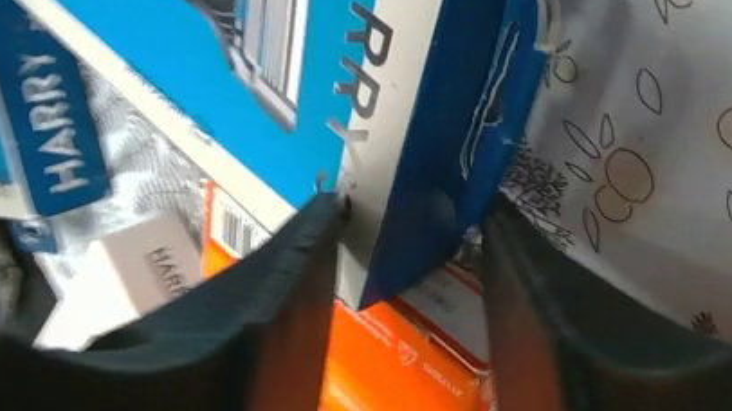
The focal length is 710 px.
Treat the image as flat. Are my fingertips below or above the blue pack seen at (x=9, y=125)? Below.
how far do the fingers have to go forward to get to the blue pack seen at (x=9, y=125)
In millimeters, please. About 94 millimeters.
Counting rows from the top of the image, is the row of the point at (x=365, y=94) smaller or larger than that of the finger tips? Smaller.
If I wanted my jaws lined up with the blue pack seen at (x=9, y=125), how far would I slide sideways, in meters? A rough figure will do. 0.16 meters to the left.
